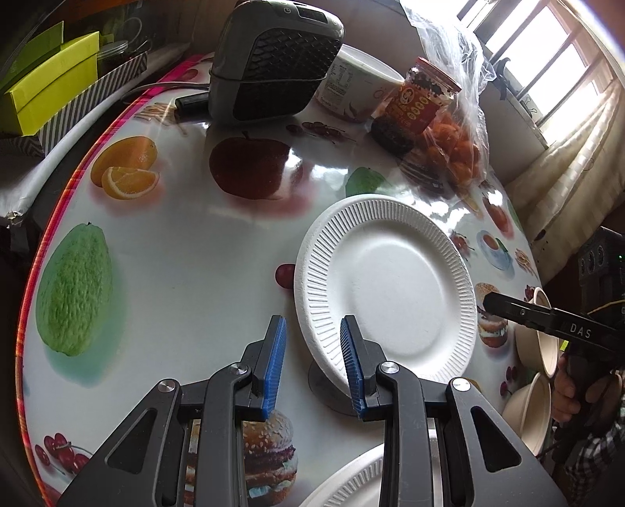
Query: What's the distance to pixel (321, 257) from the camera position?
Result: ~0.160 meters
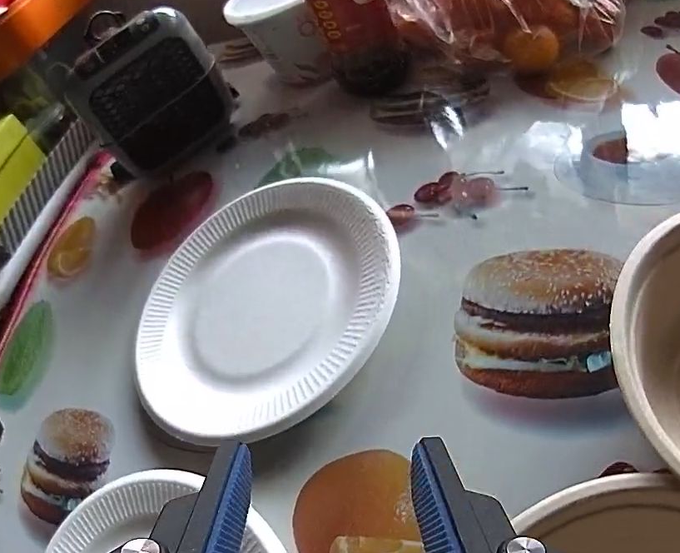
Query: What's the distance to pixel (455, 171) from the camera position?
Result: ~0.315 meters
